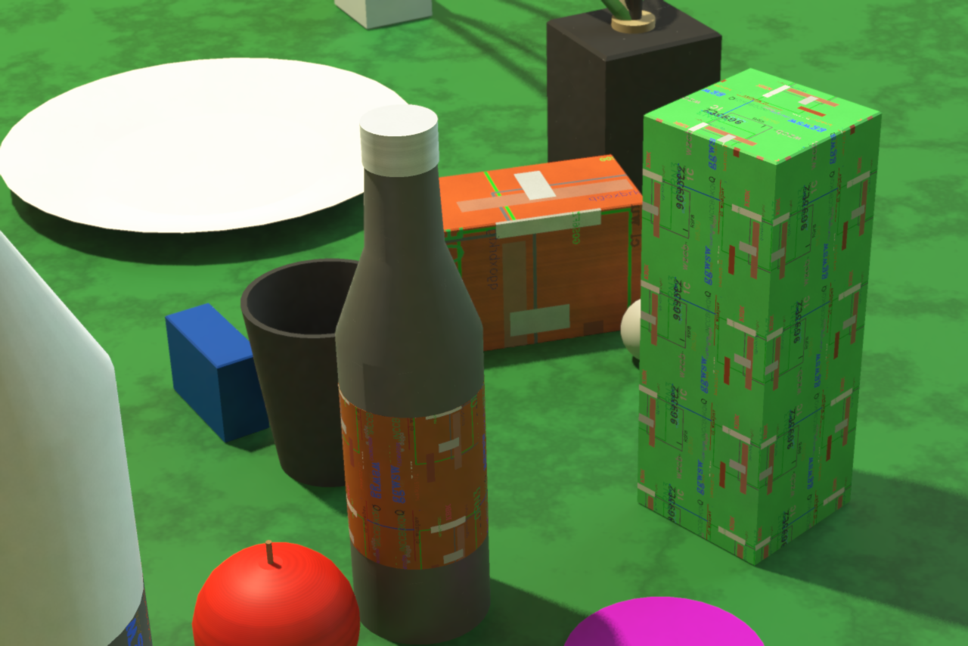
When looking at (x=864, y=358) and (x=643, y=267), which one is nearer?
(x=643, y=267)

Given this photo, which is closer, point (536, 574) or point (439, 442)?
point (439, 442)

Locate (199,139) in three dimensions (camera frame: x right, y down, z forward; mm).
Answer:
(-187, -121, 1291)

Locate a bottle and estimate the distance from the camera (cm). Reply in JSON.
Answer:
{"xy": [412, 400], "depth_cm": 77.9}

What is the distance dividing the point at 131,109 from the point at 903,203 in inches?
20.24

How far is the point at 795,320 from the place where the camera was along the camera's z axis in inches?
32.82

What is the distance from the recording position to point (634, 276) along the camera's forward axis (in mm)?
1053

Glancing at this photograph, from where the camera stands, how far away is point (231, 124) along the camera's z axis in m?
1.311

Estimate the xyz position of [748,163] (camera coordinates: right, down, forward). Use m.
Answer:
(0.107, -0.064, 0.794)

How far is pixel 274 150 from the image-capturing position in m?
1.273

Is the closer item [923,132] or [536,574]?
[536,574]

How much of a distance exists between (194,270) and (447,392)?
0.395 metres

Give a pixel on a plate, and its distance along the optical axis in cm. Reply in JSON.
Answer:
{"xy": [196, 145], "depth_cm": 128.3}

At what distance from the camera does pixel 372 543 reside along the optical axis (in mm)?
821

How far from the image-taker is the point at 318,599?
780 millimetres

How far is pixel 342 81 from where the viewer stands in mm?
1333

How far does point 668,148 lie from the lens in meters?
0.825

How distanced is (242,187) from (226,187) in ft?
0.033

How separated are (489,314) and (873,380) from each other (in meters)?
0.203
